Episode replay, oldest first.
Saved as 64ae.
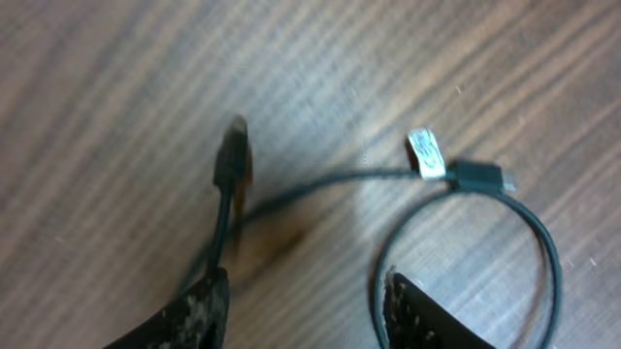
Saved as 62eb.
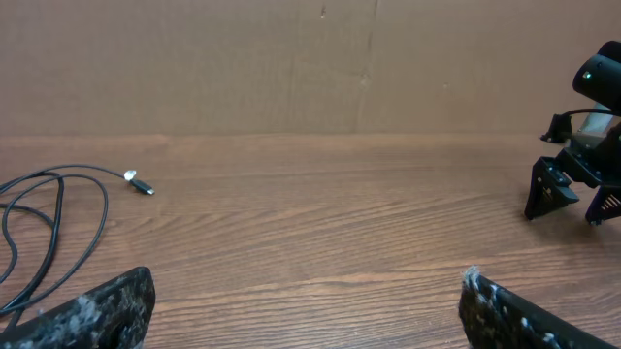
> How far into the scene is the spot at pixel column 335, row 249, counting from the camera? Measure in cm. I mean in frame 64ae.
About 13.8 cm.
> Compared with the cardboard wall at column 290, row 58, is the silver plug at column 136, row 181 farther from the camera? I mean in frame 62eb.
no
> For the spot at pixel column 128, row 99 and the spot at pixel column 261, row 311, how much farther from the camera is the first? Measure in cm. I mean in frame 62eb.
About 25.4 cm.
